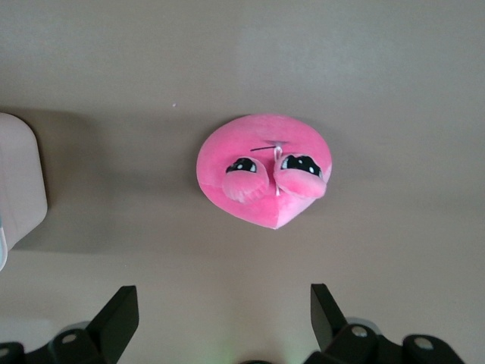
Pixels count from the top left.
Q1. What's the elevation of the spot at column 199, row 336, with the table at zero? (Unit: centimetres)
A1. 0.0 cm

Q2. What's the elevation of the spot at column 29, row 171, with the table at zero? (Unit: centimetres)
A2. 4.7 cm

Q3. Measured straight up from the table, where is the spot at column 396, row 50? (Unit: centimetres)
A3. 0.0 cm

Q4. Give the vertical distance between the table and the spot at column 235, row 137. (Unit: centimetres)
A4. 10.0 cm

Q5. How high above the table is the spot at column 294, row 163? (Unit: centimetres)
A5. 16.2 cm

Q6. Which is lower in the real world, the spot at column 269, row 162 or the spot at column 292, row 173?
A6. the spot at column 269, row 162

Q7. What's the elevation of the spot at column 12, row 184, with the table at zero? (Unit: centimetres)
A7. 9.5 cm

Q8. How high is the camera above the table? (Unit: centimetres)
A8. 46.9 cm

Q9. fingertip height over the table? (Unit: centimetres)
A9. 33.3 cm

